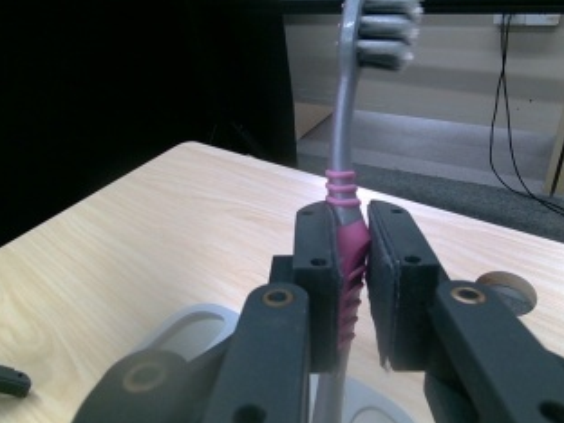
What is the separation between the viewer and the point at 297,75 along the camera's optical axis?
176.5cm

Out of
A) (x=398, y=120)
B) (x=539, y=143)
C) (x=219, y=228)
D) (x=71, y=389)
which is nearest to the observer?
(x=71, y=389)

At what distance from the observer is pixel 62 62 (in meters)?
0.93

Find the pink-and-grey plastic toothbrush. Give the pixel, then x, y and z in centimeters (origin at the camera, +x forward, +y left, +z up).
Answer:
(346, 188), at (9.8, -1.6, 0.6)

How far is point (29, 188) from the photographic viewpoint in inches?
37.27

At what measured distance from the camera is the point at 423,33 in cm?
130.0

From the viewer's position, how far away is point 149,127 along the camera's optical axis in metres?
1.13

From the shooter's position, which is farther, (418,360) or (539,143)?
(539,143)

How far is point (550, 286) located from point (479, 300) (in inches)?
12.48

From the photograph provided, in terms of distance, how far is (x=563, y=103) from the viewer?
114.7cm

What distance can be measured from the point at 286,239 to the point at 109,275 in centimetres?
20.1

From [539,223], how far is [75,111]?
1461mm

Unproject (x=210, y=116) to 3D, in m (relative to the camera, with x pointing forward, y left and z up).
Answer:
(1.273, 0.224, 0.302)

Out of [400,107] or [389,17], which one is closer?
[389,17]

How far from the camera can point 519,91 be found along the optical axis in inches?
47.55

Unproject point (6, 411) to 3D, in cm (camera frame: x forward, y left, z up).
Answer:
(34.0, 22.5, -16.4)

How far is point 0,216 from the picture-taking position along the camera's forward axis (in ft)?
3.02

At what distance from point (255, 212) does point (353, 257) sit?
0.40m
